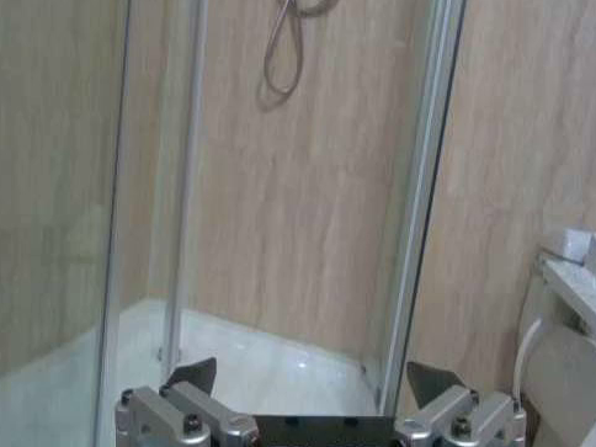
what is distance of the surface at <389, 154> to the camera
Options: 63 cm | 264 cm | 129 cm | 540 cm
129 cm
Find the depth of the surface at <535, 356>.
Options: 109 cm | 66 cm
109 cm
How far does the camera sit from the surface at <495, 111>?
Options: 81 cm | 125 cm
125 cm
